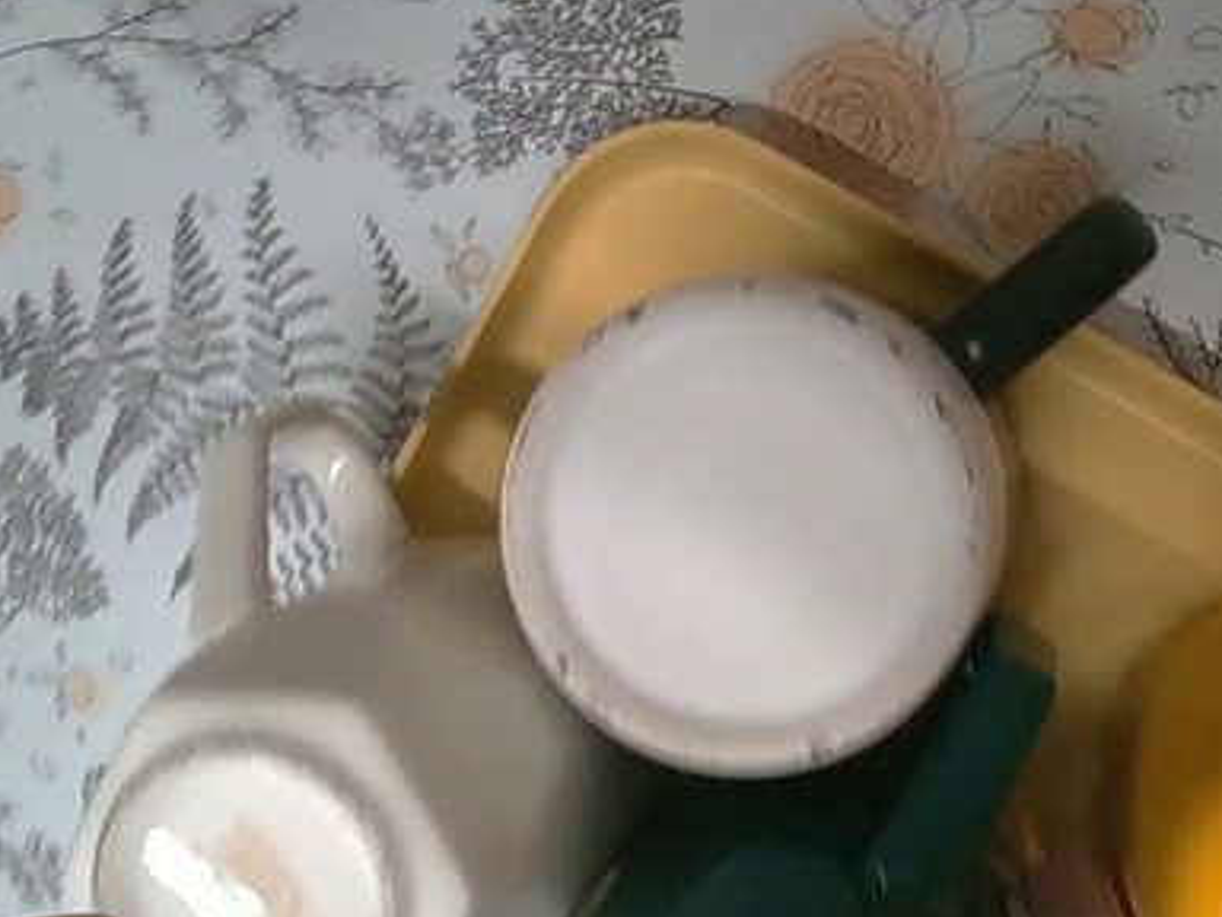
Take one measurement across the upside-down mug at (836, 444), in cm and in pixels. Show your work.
Physical size ≈ 6.3 cm
Edges: (802, 275), (894, 727)
Apparent size = sqrt((894 - 802)^2 + (727 - 275)^2) = 461 px
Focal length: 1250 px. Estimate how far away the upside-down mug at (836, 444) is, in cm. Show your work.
Distance = focal length * physical size / apparent size = 1250 * 6.3 / 461 = 17.1 cm
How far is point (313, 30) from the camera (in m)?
0.29
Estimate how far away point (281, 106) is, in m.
0.29
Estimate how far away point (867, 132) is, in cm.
26.9
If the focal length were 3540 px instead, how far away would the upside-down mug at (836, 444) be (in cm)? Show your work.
Distance = focal length * physical size / apparent size = 3540 * 6.3 / 461 = 48.4 cm
